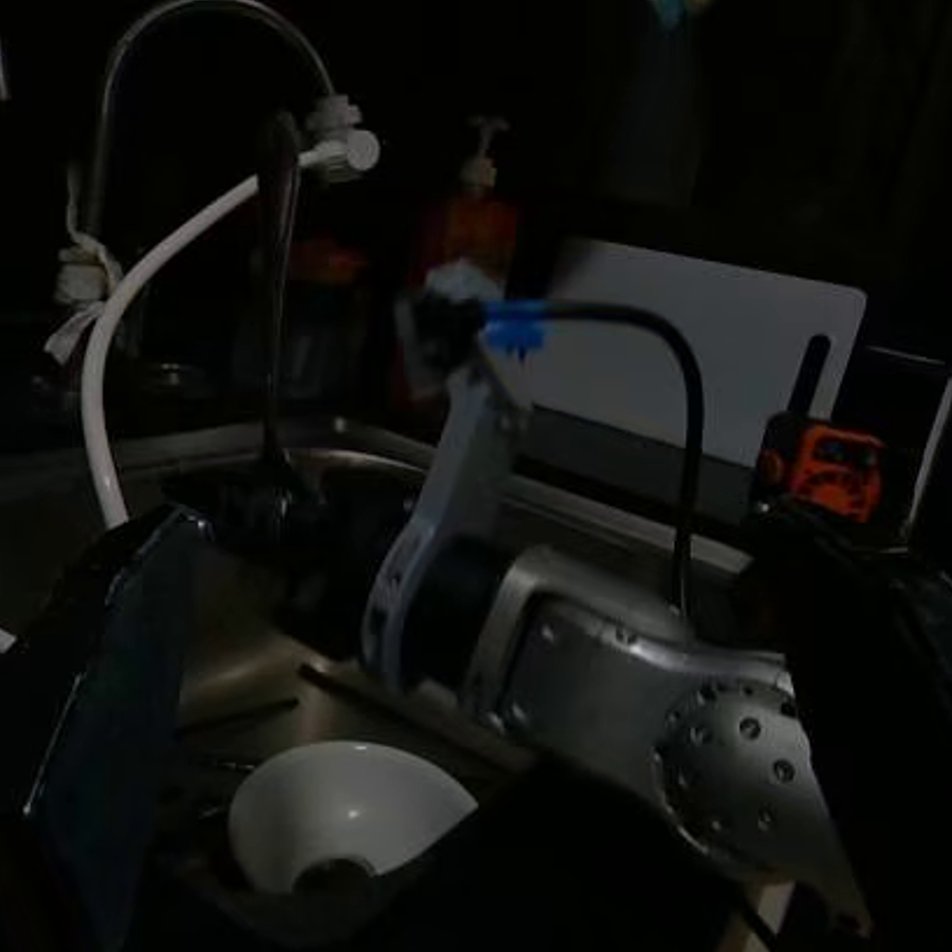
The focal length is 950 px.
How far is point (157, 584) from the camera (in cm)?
9.3
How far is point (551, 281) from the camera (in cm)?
96.2
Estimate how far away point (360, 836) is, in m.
0.59
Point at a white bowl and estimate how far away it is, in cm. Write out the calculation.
Pixel: (327, 801)
Endpoints: (230, 832), (457, 786)
Apparent size = sqrt((457 - 230)^2 + (832 - 786)^2) = 232 px
Real size ≈ 14.5 cm
Depth = focal length * real size / apparent size = 950 * 14.5 / 232 = 59.4 cm
